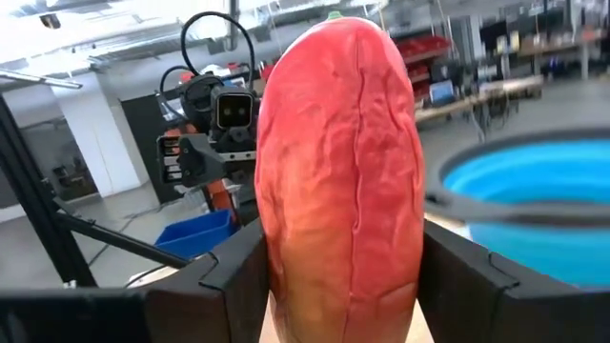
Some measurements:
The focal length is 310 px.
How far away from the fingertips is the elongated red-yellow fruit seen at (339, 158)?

roughly 4.0 centimeters

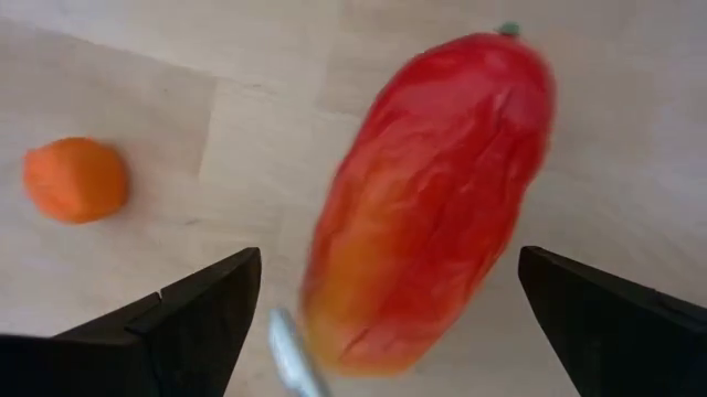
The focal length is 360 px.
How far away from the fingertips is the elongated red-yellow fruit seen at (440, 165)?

roughly 3.6 centimeters

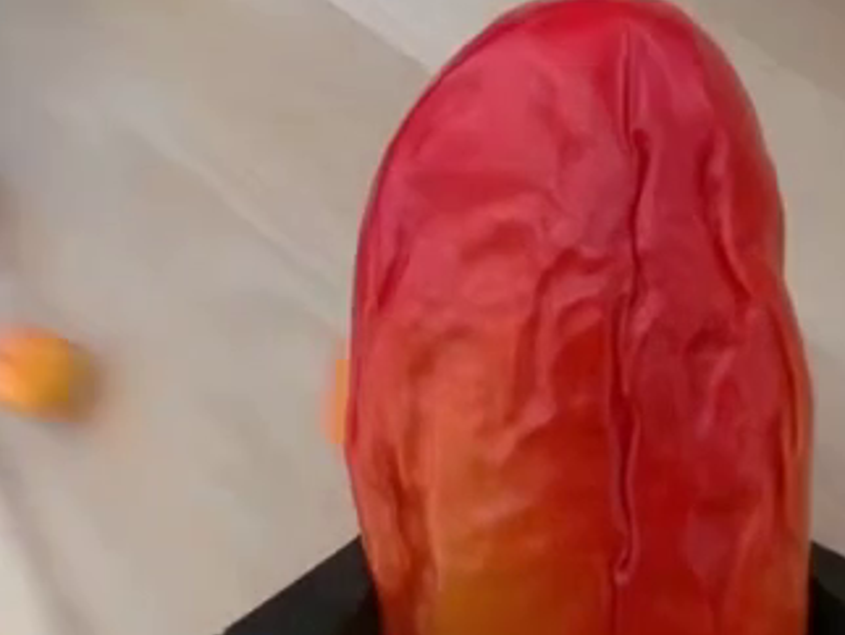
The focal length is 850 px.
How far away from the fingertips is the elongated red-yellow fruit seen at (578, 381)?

roughly 4.0 centimeters

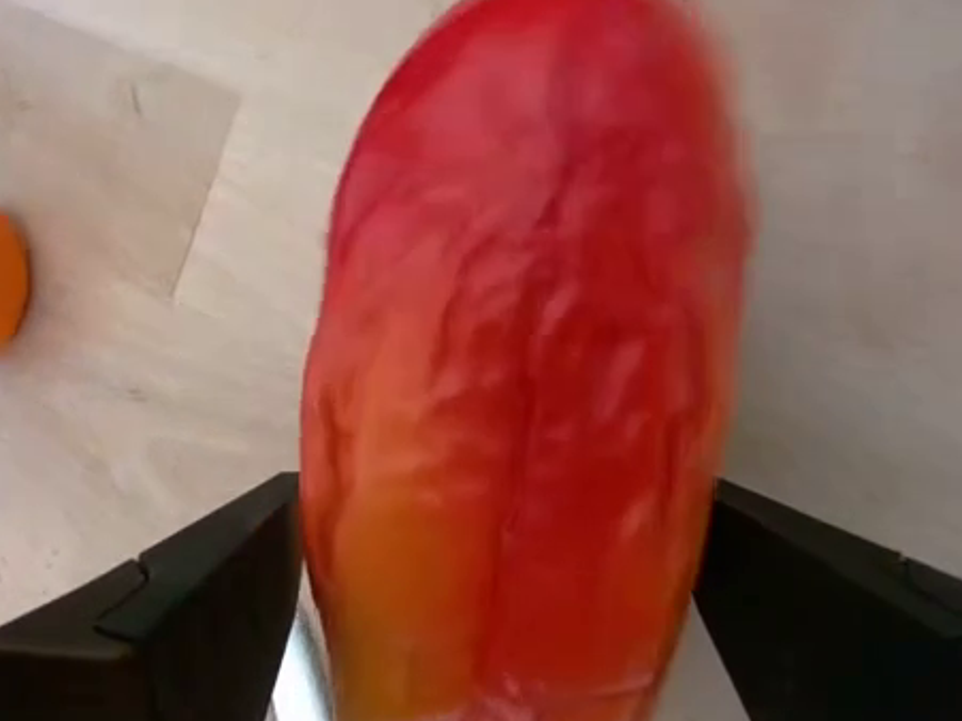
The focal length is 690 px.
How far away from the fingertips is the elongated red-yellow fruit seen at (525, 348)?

roughly 4.8 centimeters

